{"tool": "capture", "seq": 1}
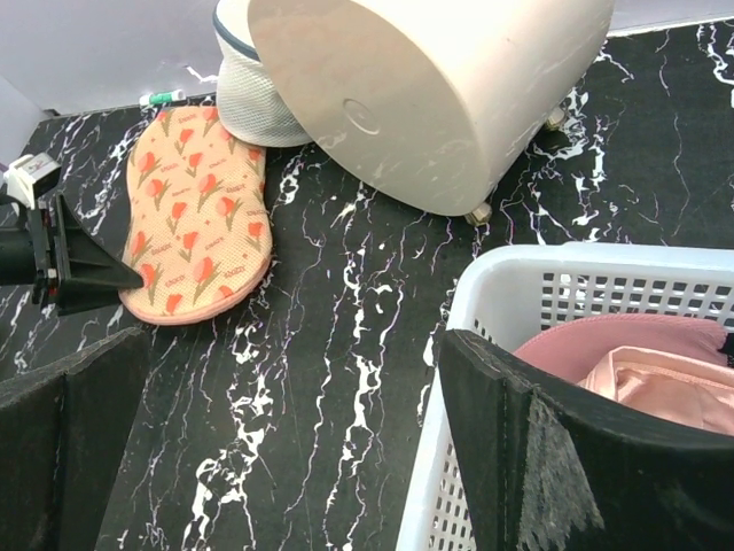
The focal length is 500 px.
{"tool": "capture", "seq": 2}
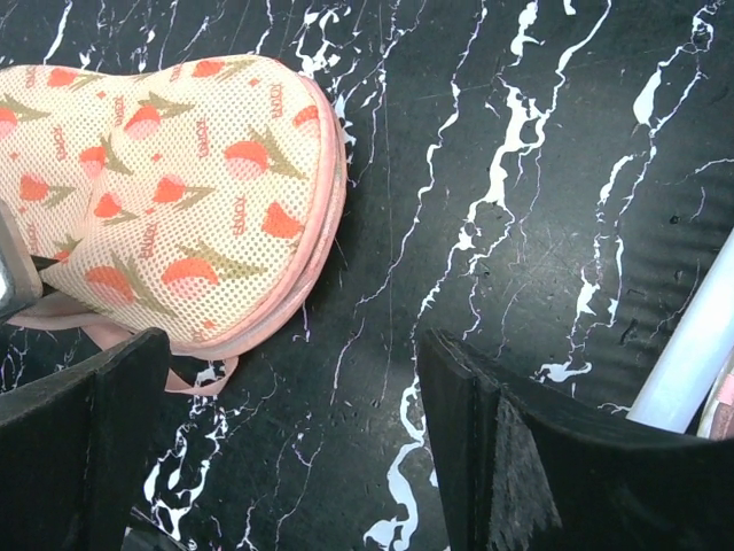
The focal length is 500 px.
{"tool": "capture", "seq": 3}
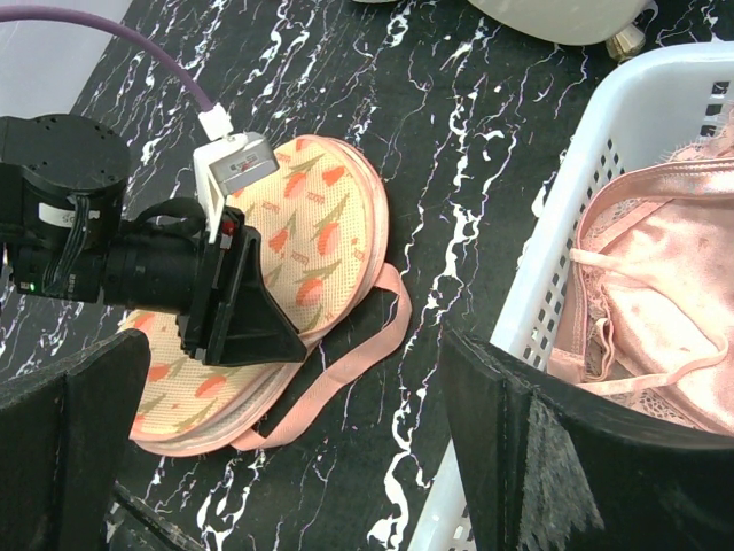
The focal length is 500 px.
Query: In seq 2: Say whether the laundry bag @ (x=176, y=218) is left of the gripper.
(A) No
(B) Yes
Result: B
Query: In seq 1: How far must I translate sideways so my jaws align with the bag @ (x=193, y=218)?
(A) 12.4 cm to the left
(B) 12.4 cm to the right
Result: A
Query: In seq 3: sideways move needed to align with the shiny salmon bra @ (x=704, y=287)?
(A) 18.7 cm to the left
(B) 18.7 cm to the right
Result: B
